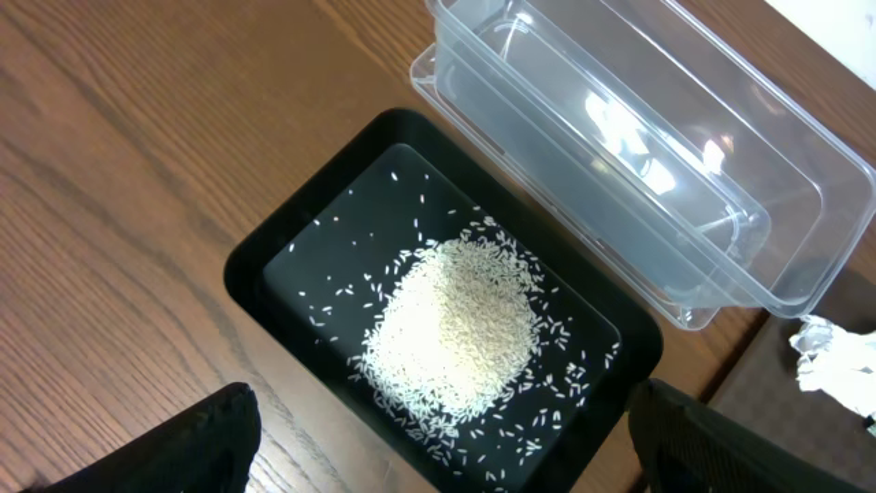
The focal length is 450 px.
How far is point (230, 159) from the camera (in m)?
0.349
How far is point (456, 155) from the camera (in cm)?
35.8
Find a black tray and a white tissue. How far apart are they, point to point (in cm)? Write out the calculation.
Black tray: at (400, 148), depth ~ 36.6 cm
White tissue: at (838, 360), depth ~ 34.3 cm
Offset across the image ~ 38.3 cm
Depth offset = 36.6 - 34.3 = 2.3 cm
Total distance = sqrt(offset across the image**2 + depth offset**2) = sqrt(38.3**2 + 2.3**2) = 38.4 cm
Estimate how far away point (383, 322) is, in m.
0.332
